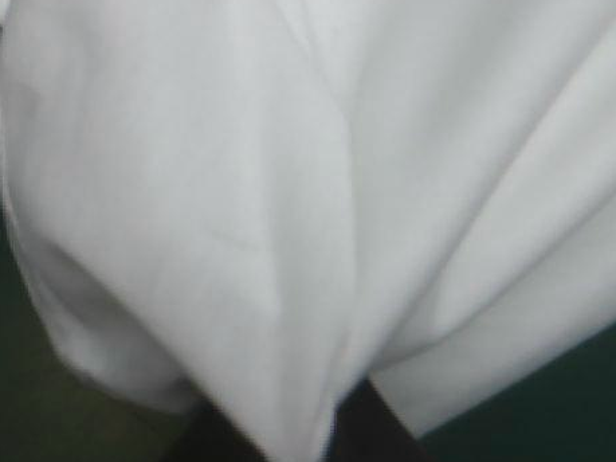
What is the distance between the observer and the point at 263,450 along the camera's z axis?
3.19 inches

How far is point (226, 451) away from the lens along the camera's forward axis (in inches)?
3.14

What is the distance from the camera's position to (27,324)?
0.742 ft

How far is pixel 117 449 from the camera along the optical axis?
231 mm

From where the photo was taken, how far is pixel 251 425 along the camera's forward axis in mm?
86

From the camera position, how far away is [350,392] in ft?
0.310
